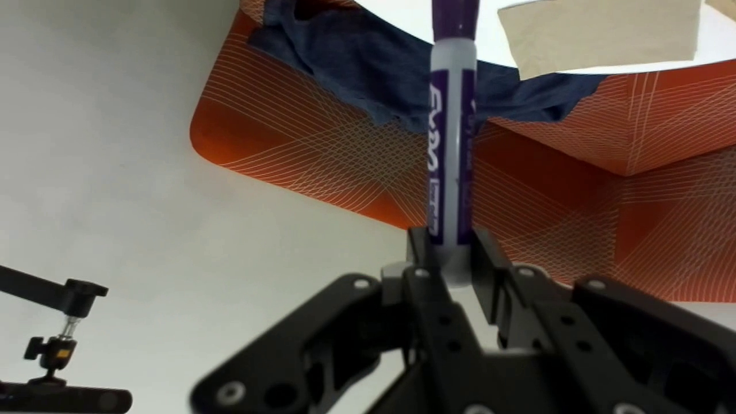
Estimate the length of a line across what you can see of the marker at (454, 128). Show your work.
Real span ≈ 1.7 cm
Opposite edges: (428, 127), (473, 129)
Apparent span = √((473 - 428)² + (129 - 127)²) = 45 px
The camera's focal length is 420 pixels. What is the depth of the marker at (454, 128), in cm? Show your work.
Depth = focal length × real span / apparent span = 420 × 1.7 / 45 = 15.9 cm
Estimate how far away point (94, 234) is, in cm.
103.7
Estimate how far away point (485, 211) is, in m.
1.158
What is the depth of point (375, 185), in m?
1.097
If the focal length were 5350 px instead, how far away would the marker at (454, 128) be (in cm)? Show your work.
Depth = focal length × real span / apparent span = 5350 × 1.7 / 45 = 202.1 cm
